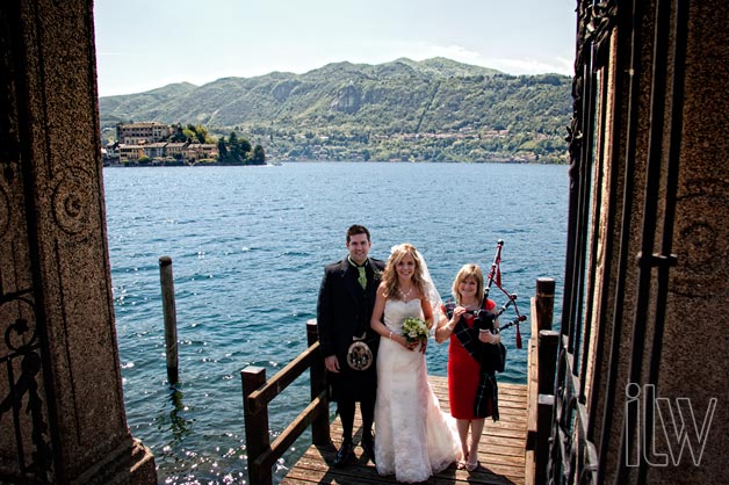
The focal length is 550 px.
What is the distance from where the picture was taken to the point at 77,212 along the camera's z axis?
3420 millimetres

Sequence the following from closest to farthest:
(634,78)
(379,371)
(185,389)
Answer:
1. (634,78)
2. (379,371)
3. (185,389)

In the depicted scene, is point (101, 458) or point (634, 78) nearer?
point (634, 78)

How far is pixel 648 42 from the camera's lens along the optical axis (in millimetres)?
1960

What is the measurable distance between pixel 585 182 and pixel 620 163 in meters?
0.95

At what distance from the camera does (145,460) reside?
3945 millimetres

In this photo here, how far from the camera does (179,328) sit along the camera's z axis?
18.1m

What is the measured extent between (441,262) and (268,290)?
10.5 metres

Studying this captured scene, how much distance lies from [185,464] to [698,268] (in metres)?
9.84

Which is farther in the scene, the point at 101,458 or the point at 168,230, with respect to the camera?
the point at 168,230

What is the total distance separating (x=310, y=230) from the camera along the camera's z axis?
43.7m

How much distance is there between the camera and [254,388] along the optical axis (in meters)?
4.93

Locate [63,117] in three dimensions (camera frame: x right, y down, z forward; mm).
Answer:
(-1821, -754, 3303)

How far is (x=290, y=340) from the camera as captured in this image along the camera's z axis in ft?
55.5

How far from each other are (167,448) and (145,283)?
619 inches

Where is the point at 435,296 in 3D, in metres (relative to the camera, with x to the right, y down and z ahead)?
(0.70, 0.53, 5.36)

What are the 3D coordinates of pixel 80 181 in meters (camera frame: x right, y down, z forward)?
(-1.79, -0.39, 3.46)

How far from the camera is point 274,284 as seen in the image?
2497cm

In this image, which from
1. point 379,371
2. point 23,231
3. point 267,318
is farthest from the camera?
point 267,318

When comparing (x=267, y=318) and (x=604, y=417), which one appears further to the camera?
(x=267, y=318)

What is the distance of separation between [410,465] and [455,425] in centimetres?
90

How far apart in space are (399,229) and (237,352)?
29016 millimetres

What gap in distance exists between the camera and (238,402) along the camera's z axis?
12.3 metres
